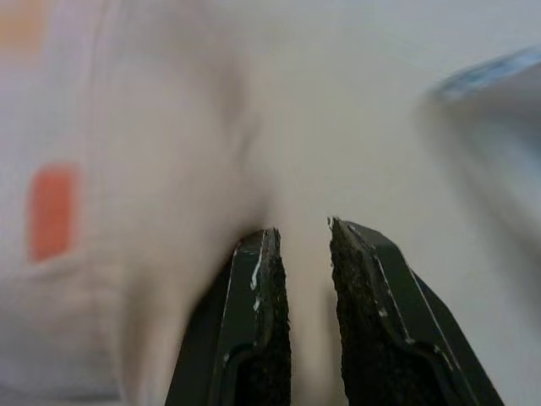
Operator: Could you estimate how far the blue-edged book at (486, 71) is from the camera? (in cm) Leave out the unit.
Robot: 16.8
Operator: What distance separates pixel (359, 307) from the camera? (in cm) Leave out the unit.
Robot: 7.4
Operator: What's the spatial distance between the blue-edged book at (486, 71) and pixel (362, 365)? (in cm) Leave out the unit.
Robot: 16.3
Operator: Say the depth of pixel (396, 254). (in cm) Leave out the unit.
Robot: 7.4
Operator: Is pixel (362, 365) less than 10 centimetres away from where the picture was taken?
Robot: Yes.
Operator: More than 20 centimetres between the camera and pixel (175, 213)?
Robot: No.
